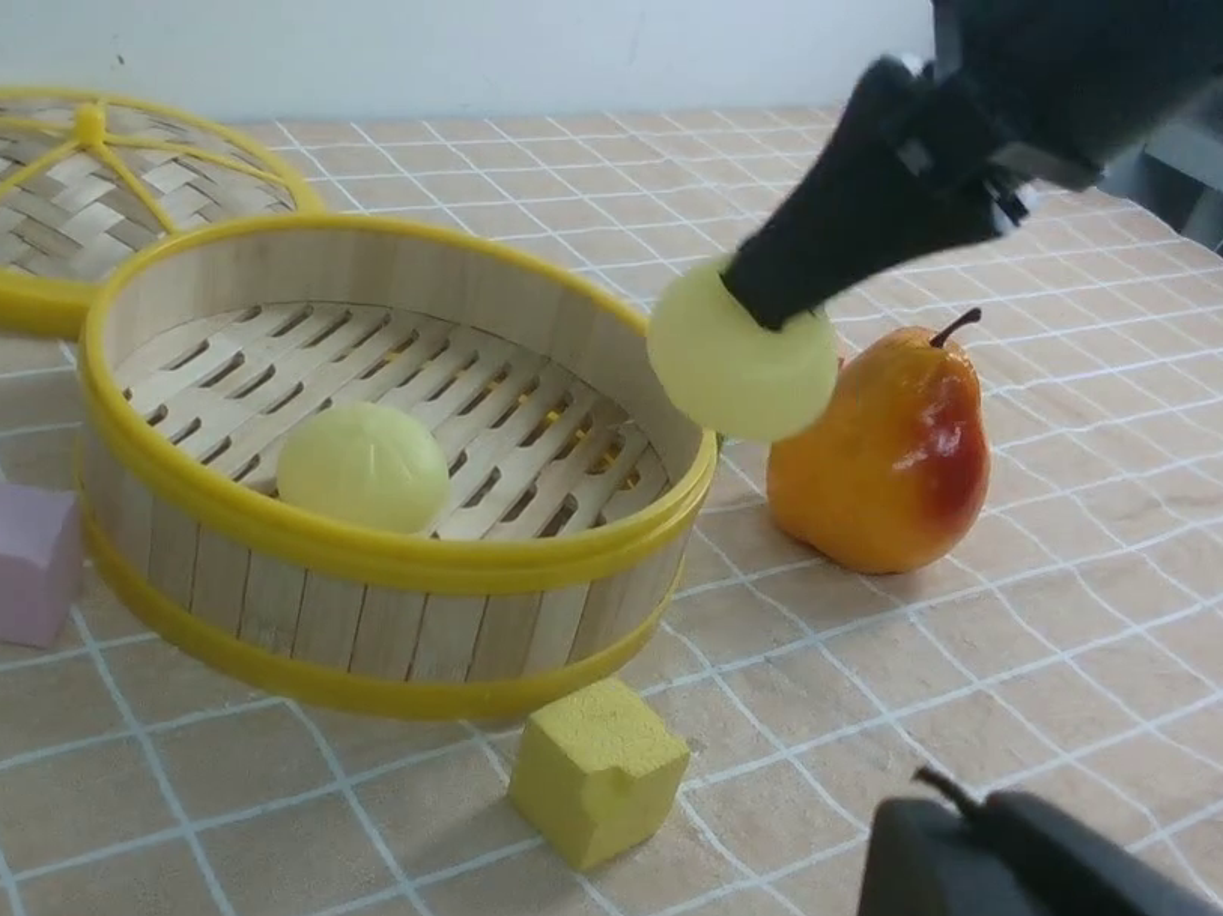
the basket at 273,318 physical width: 8 in
